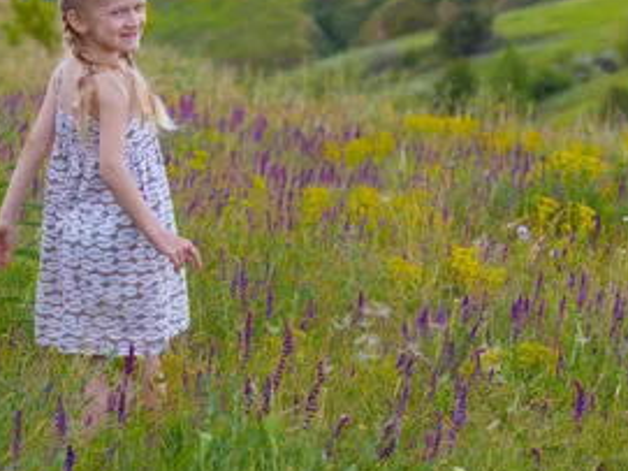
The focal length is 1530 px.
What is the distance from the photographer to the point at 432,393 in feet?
13.3

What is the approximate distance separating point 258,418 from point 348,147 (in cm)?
350

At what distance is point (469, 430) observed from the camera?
3788mm

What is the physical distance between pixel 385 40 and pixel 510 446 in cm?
7055

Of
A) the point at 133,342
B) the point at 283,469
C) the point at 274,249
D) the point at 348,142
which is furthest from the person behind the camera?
the point at 348,142

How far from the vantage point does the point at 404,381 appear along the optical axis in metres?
4.01

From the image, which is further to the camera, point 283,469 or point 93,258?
point 93,258

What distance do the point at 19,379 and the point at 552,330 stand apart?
1.55 meters

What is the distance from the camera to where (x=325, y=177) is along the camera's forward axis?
659 cm

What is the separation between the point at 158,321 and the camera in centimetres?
420

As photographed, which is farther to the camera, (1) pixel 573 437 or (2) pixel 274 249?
(2) pixel 274 249

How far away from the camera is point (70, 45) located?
4272 mm

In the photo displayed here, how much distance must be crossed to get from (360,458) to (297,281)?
144 centimetres

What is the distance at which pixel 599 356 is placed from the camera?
4.36 m

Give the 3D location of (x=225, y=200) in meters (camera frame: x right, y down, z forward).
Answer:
(-0.33, -0.13, 5.81)

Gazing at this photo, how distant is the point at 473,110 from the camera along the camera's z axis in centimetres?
1026

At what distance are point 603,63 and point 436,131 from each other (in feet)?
148

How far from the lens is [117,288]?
13.8 ft

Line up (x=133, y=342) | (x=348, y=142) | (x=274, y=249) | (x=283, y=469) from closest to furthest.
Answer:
(x=283, y=469)
(x=133, y=342)
(x=274, y=249)
(x=348, y=142)

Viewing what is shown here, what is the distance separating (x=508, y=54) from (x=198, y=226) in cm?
3951

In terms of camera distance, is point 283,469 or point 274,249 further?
point 274,249

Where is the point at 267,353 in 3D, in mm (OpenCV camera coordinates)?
(-127, 325, 4250)

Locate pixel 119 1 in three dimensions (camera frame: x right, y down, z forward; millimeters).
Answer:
(-530, -638, 4161)
